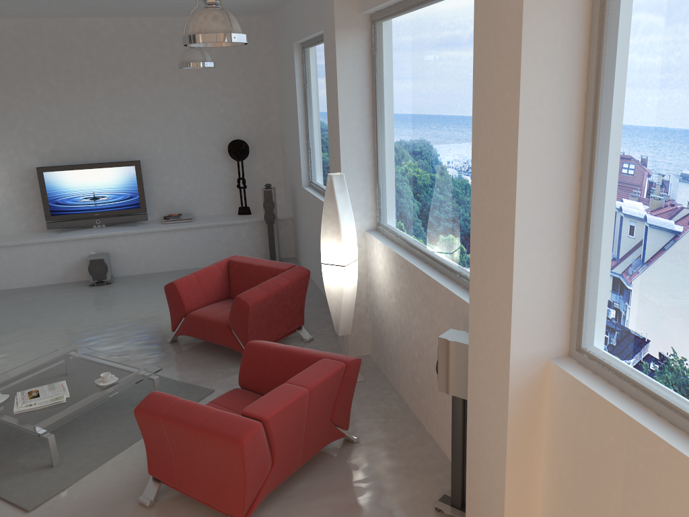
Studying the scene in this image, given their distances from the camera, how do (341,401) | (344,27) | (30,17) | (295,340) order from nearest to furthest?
(341,401) → (344,27) → (295,340) → (30,17)

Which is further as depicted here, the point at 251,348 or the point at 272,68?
the point at 272,68

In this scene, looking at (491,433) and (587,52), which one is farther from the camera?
(491,433)

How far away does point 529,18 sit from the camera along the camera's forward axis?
228 centimetres

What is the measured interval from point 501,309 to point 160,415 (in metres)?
2.05

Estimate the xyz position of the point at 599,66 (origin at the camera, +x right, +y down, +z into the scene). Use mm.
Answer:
(1005, -758, 2355)

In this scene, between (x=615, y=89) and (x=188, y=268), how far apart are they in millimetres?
7250

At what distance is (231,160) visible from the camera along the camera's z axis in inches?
357

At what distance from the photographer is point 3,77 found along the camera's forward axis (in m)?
8.00

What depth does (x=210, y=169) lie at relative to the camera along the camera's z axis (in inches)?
355

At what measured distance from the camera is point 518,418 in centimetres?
276

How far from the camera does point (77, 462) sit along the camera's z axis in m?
4.14

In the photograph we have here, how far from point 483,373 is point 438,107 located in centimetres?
181

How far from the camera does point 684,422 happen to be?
212 cm

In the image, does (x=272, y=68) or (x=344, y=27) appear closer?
(x=344, y=27)

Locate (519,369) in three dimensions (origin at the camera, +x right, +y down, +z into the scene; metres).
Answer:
(0.79, 0.50, 2.69)

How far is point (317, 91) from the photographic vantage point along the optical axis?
703cm

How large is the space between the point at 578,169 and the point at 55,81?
779cm

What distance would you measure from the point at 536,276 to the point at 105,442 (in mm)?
3391

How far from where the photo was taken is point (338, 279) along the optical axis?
487 centimetres

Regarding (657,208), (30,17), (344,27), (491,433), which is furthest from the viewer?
(30,17)

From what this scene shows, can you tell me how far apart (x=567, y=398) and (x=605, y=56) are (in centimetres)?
143

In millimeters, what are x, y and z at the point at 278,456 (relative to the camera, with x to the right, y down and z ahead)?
(-380, 1147, 3455)
